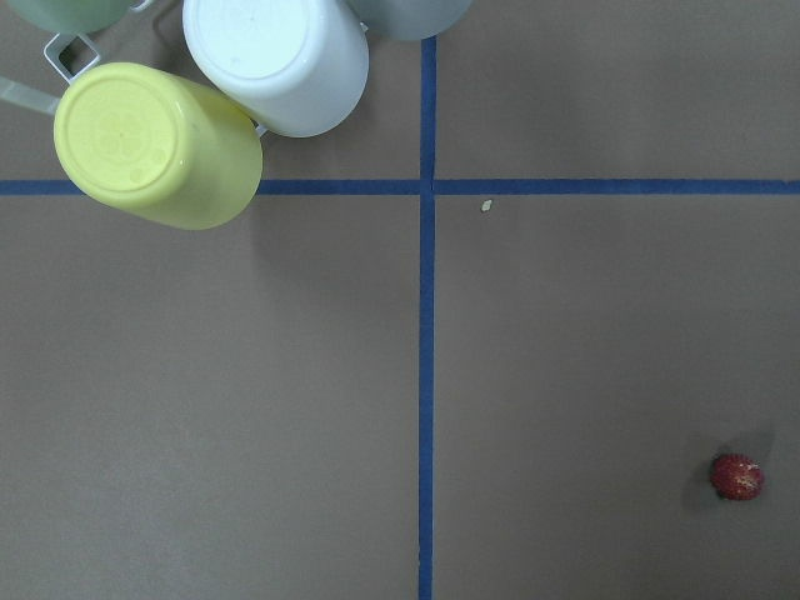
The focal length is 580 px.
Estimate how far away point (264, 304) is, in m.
0.39
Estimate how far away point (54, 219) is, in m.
0.39
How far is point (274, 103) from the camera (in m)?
0.24
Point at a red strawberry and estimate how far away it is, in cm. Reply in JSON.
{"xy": [738, 478], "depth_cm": 37.1}
